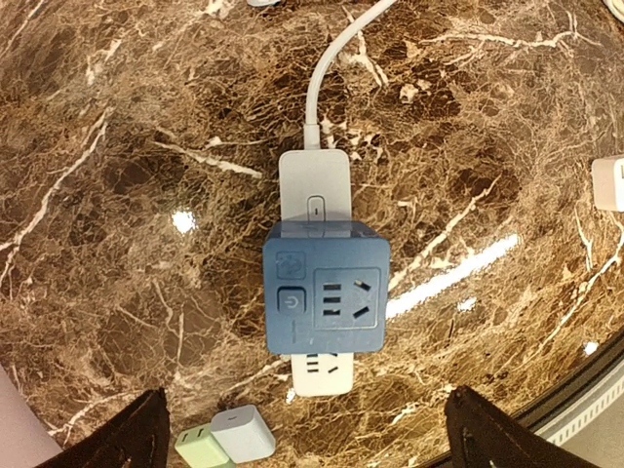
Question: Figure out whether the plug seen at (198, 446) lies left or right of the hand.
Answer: Left.

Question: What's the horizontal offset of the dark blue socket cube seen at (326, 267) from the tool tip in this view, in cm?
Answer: Right 0.7cm.

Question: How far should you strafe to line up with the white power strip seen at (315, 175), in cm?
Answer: Right 0.4cm.

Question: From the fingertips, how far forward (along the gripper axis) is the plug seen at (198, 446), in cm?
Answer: 8.1cm.

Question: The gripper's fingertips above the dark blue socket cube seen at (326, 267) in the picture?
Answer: No.

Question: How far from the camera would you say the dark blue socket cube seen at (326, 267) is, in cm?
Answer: 15.2cm.

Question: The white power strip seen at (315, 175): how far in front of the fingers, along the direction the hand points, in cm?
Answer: 13.9cm.

